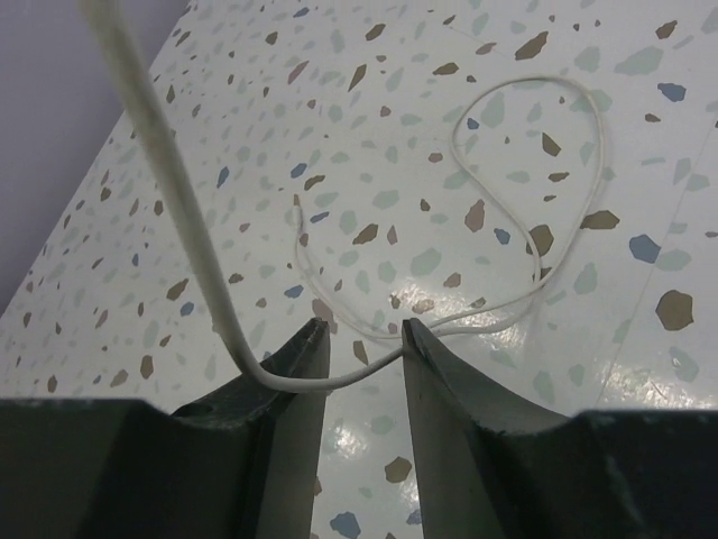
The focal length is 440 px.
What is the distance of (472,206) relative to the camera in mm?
267

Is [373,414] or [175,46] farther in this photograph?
[175,46]

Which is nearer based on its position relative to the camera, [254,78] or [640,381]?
[640,381]

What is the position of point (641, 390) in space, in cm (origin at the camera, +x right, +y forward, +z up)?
(12.2, 19.5, -5.1)

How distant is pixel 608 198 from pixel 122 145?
0.518 metres

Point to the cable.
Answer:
(185,213)

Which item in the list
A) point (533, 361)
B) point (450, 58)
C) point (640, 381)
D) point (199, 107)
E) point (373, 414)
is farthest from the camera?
point (199, 107)

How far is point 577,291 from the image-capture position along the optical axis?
0.222 m

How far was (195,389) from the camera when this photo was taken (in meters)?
0.325

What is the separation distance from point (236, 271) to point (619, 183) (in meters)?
0.268

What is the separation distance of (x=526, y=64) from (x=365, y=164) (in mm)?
125

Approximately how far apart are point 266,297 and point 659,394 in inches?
9.59

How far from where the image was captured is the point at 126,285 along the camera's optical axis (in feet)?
1.358

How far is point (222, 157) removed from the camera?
409 millimetres

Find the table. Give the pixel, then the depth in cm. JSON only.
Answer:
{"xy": [527, 168], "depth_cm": 25.8}

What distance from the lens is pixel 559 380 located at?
21.3 cm

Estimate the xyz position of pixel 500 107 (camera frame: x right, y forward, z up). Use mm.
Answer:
(85, 282, 108)

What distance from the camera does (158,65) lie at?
54.6 centimetres

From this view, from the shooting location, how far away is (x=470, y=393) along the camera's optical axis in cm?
8.3
